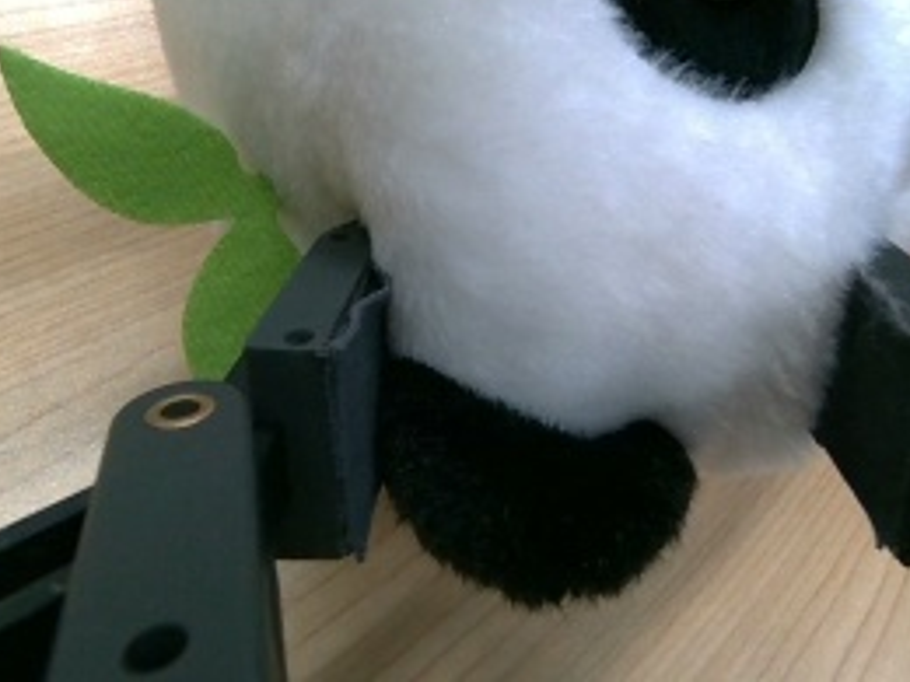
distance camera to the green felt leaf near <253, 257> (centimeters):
10.9
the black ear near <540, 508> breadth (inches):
0.8
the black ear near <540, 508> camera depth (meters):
0.094
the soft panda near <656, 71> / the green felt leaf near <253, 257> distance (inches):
2.5
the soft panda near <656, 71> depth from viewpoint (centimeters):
8.4
